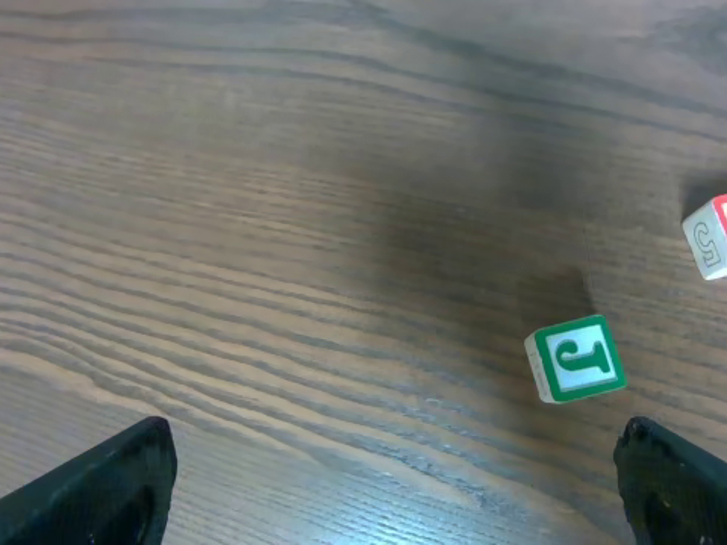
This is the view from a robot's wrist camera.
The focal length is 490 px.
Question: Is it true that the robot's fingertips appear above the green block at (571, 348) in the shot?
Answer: no

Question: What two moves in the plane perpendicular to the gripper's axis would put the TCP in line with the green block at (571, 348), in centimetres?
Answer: 7.3 to the right, then 4.2 down

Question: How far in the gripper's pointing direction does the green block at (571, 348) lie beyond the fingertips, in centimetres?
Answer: 9.3

